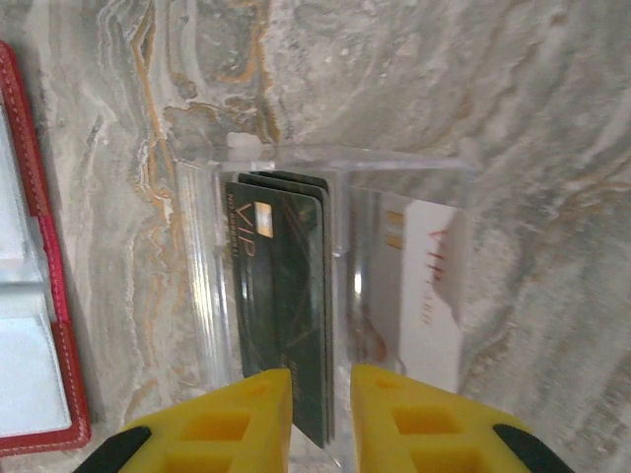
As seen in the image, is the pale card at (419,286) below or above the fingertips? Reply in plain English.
The pale card at (419,286) appears above the fingertips in the image.
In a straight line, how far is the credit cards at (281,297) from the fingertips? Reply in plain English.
The credit cards at (281,297) lies roughly 3.9 cm from the fingertips.
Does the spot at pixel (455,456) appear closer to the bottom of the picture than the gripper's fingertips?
Yes.
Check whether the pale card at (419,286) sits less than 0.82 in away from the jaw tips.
No
